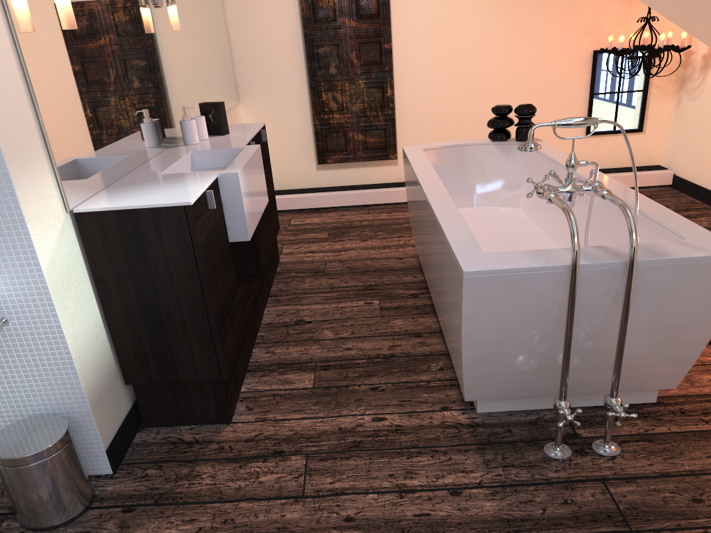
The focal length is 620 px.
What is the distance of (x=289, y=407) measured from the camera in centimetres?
235

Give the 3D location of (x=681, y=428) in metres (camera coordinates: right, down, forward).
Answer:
(1.10, 0.46, 2.08)

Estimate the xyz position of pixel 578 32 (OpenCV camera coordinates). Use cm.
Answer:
(169, -196, 466)

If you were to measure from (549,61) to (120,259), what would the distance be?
395 cm

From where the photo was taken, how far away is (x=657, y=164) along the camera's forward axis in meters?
5.08

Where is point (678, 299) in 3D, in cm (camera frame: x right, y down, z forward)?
(95, 2, 181)

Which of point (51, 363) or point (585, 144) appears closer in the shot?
point (51, 363)

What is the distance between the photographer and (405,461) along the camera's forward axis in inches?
79.5

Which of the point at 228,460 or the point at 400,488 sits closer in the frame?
the point at 400,488

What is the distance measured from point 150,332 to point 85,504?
567mm

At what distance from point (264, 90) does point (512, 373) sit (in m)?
3.55

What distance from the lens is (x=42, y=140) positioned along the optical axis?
5.77 ft

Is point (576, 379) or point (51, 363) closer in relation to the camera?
point (51, 363)

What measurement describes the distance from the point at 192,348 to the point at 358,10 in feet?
11.1

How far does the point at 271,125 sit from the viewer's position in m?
4.91

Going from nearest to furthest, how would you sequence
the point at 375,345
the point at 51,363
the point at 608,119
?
the point at 51,363 → the point at 375,345 → the point at 608,119

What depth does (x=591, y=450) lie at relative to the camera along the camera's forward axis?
2006mm

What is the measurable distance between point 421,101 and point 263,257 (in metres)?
2.39

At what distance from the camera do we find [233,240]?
7.75 ft

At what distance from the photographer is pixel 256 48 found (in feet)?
15.4

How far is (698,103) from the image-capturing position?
4.51 m

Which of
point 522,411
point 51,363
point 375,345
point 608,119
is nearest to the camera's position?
point 51,363

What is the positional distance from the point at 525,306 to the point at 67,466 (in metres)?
1.43
